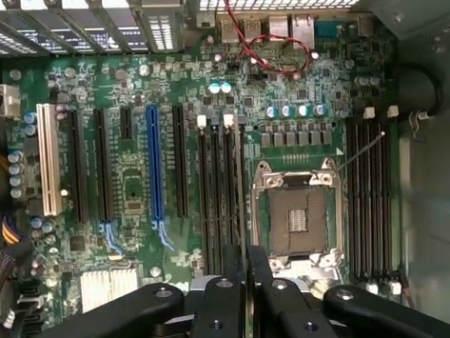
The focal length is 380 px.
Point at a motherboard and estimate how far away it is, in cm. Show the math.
Position in the image: (152, 162)
Opposite edges: (10, 193), (395, 148)
Span in the image = sqrt((395 - 10)^2 + (193 - 148)^2) = 388 px
Real span ≈ 32.0 cm
Depth = focal length * real span / span in the image = 380 * 32.0 / 388 = 31.3 cm
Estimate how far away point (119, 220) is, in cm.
30.9
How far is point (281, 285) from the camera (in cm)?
11.2
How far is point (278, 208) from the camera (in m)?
0.316
